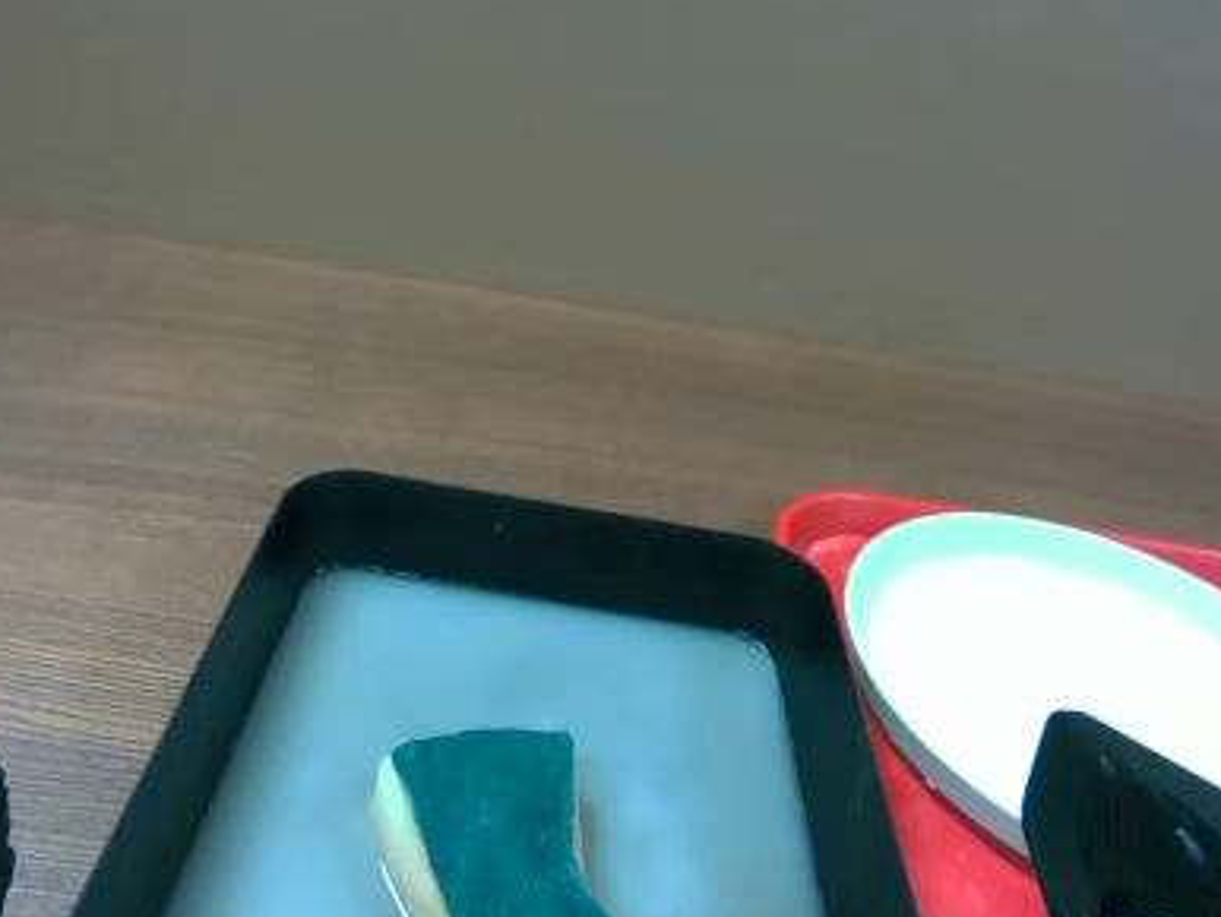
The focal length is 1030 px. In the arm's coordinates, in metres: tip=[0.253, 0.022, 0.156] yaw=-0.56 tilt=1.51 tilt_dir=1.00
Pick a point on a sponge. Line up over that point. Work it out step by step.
Sponge: at (476, 801)
Where the gripper would land: below the image
Offset right in the image ~ 0.010 m
Offset up in the image ~ 0.112 m
Image right, in the arm's axes = (cos(yaw), sin(yaw)) = (cos(-0.56), sin(-0.56)) = (0.847, -0.531)
Image up, in the arm's axes = (-sin(yaw), cos(yaw)) = (0.531, 0.847)
Move = offset right * image right + offset up * image up = 0.010 * (0.847, -0.531) + 0.112 * (0.531, 0.847) = (0.068, 0.090) m
Goal = tip + move = (0.253, 0.022) + (0.068, 0.090) = (0.321, 0.112) m
Length of the move = sqrt(0.068**2 + 0.090**2) = 0.113 m
Lined up already (within 0.02 m)? 0.113 >= 0.02, so no
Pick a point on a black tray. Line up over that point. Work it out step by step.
Black tray: at (463, 535)
Where the gripper would land: below the image
Offset right in the image ~ 0.001 m
Offset up in the image ~ 0.231 m
Image right, in the arm's axes = (cos(yaw), sin(yaw)) = (cos(-0.56), sin(-0.56)) = (0.847, -0.531)
Image up, in the arm's axes = (-sin(yaw), cos(yaw)) = (0.531, 0.847)
Move = offset right * image right + offset up * image up = 0.001 * (0.847, -0.531) + 0.231 * (0.531, 0.847) = (0.124, 0.195) m
Goal = tip + move = (0.253, 0.022) + (0.124, 0.195) = (0.377, 0.217) m
Length of the move = sqrt(0.124**2 + 0.195**2) = 0.231 m
Lined up already (within 0.02 m)? 0.231 >= 0.02, so no
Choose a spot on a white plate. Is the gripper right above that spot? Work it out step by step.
White plate: at (1016, 621)
Where the gripper would land: below the image
Offset right in the image ~ 0.221 m
Offset up in the image ~ 0.244 m
Image right, in the arm's axes = (cos(yaw), sin(yaw)) = (cos(-0.56), sin(-0.56)) = (0.847, -0.531)
Image up, in the arm's axes = (-sin(yaw), cos(yaw)) = (0.531, 0.847)
Move = offset right * image right + offset up * image up = 0.221 * (0.847, -0.531) + 0.244 * (0.531, 0.847) = (0.317, 0.089) m
Goal = tip + move = (0.253, 0.022) + (0.317, 0.089) = (0.570, 0.111) m
Length of the move = sqrt(0.317**2 + 0.089**2) = 0.329 m
Lined up (within 0.02 m)? 0.329 >= 0.02, so no
